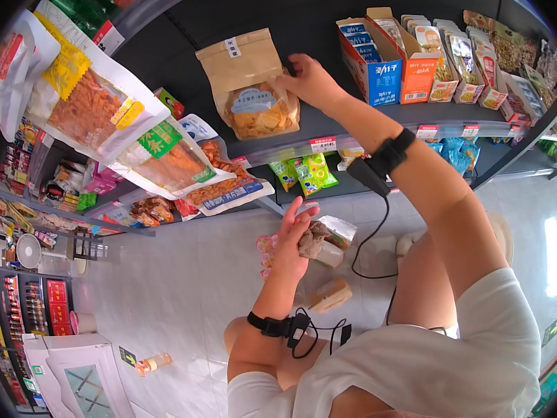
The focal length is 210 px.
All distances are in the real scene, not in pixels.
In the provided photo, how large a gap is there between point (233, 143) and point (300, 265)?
312mm

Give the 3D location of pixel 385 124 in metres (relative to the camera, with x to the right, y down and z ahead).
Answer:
(0.140, -0.113, 0.241)

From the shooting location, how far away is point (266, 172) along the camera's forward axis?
83.7 cm

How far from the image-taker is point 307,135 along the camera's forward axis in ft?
1.33

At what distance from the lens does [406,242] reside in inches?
28.17

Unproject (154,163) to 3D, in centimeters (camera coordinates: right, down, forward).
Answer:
(-20.0, -7.5, 30.0)

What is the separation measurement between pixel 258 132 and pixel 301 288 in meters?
0.68

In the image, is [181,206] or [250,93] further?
[181,206]

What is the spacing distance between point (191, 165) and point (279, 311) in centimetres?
29.7

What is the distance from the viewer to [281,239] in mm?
385

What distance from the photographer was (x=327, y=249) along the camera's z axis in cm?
64.4

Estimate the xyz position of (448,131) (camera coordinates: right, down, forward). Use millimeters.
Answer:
(354, -167, 320)

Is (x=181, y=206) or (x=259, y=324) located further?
(x=181, y=206)

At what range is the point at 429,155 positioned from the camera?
21.6 cm

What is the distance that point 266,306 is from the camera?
358 millimetres

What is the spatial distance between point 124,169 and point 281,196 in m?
0.63

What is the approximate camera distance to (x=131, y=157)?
0.27 meters

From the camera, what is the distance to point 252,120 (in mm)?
387

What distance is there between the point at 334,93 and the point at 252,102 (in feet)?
0.51

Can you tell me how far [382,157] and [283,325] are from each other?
1.073 ft
